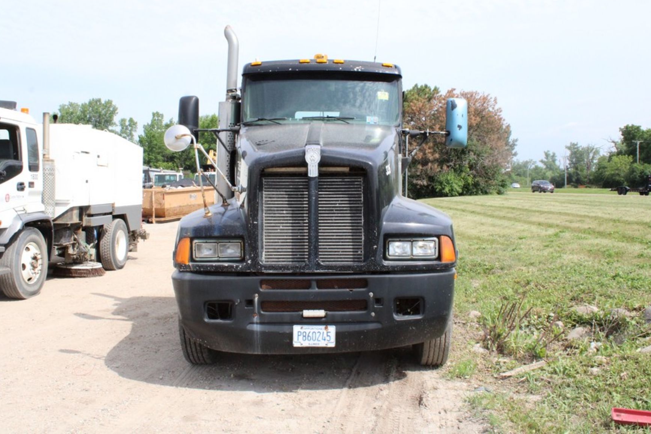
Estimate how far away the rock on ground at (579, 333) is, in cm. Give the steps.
Edge pixels: (566, 337), (589, 329)
Actual size ≈ 22.9 cm
Size in pixels = √((589 - 566)² + (337 - 329)²) = 24 px
Focal length ≈ 630 px
Distance from the camera = focal length · actual size / size in pixels = 630 · 22.9 / 24 = 601.1 cm
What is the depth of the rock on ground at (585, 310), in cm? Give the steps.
Edge pixels: (574, 310), (597, 308)
Actual size ≈ 23.4 cm
Size in pixels = √((597 - 574)² + (310 - 308)²) = 23 px
Distance from the camera = focal length · actual size / size in pixels = 630 · 23.4 / 23 = 641.0 cm
